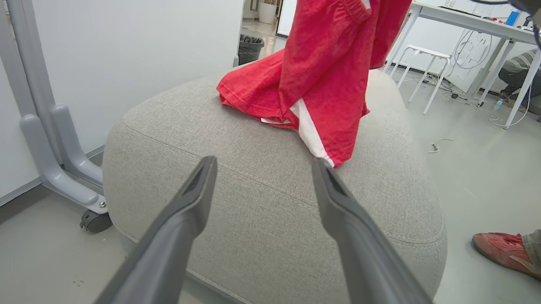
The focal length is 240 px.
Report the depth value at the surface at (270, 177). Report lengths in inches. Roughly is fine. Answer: 12in
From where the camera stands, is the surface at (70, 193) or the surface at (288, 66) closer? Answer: The surface at (288, 66)
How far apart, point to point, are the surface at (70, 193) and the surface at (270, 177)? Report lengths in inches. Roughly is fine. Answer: 20in
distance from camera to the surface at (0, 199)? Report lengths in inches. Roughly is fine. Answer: 18in
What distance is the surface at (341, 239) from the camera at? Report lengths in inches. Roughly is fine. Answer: 3in
